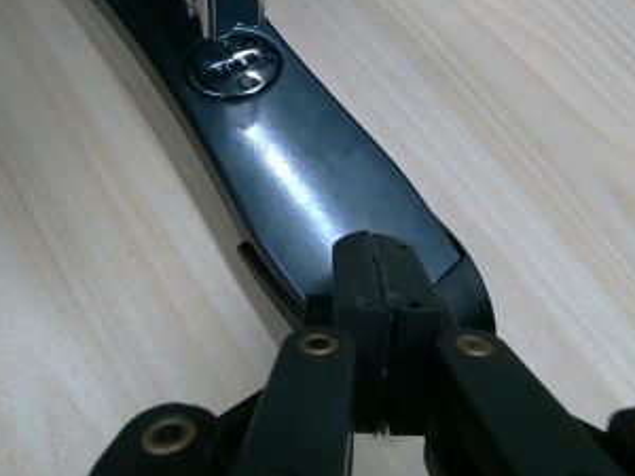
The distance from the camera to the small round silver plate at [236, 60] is 0.134 metres.
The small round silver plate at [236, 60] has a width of 0.026 metres.
